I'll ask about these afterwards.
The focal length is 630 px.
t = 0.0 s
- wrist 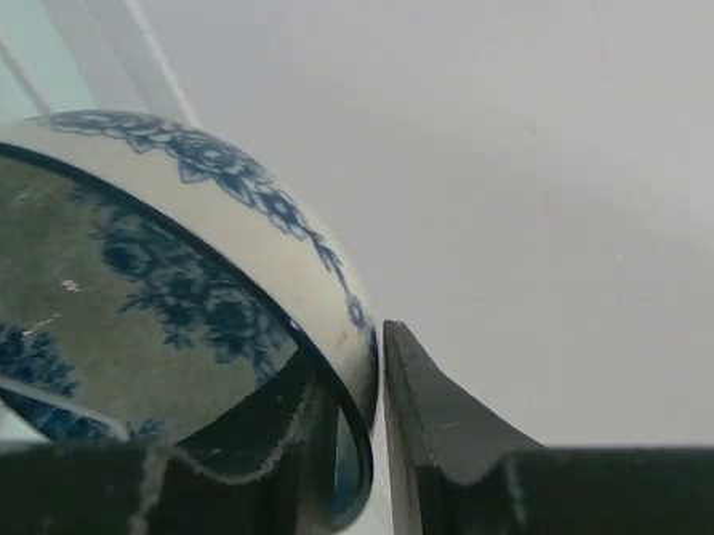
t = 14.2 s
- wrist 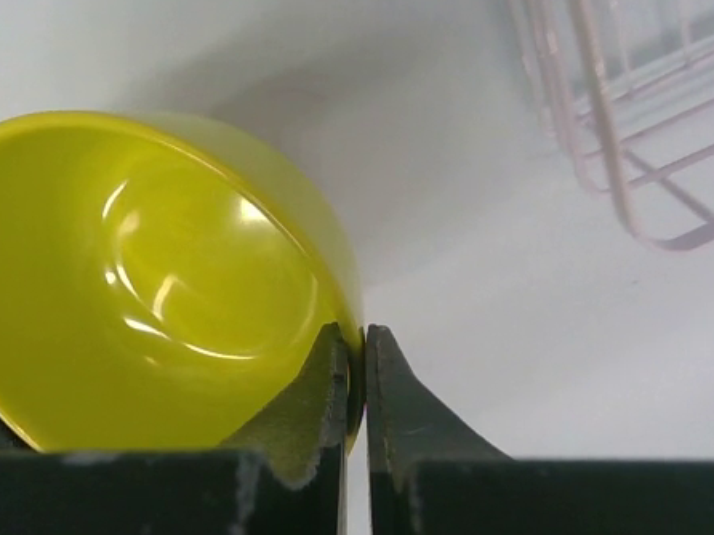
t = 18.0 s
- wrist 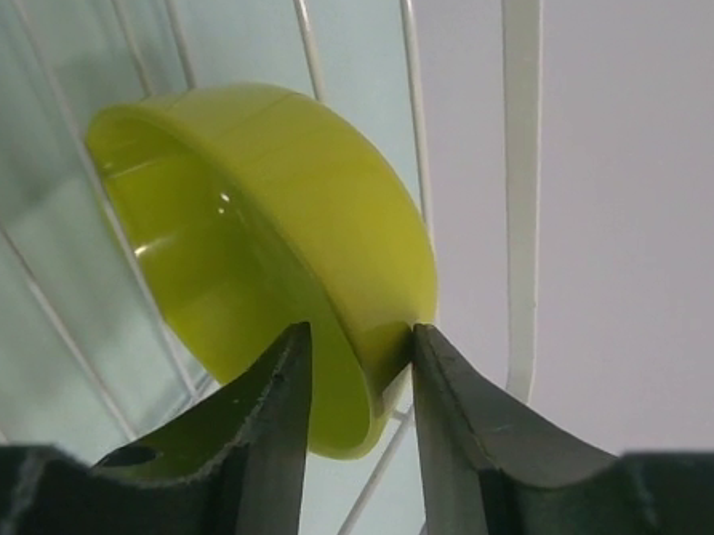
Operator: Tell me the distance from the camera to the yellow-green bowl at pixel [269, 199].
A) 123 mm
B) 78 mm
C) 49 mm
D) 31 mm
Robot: A) 123 mm
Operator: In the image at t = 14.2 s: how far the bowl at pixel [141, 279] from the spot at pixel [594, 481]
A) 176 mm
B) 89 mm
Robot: A) 176 mm
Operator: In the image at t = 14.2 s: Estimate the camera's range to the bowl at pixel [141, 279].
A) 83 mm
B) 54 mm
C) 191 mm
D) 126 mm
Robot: C) 191 mm
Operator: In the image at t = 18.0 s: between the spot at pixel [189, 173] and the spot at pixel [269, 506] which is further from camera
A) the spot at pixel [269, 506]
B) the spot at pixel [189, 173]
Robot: B) the spot at pixel [189, 173]
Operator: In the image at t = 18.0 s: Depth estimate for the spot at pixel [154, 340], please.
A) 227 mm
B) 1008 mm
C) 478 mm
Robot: A) 227 mm
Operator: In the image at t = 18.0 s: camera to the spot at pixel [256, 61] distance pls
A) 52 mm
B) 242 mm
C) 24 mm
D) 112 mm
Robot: B) 242 mm
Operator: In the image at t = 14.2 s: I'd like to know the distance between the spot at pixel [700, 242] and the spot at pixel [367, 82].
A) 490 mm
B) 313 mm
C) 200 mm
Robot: C) 200 mm
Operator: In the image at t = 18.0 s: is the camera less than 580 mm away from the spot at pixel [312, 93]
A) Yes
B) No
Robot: A) Yes
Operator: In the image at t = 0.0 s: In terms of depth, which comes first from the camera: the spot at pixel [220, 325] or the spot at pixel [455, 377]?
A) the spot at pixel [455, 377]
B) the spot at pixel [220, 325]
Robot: B) the spot at pixel [220, 325]
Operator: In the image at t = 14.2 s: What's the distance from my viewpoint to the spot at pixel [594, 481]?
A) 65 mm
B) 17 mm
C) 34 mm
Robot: C) 34 mm
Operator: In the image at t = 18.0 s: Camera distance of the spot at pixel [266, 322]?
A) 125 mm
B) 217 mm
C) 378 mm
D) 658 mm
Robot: B) 217 mm
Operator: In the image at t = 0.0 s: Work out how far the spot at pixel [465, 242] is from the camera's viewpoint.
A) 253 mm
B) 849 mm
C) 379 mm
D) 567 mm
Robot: C) 379 mm
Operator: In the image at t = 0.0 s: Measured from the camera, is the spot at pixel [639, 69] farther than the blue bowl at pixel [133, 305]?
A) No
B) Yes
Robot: B) Yes
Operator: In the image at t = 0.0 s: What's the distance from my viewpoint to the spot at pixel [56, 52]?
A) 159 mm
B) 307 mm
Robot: B) 307 mm
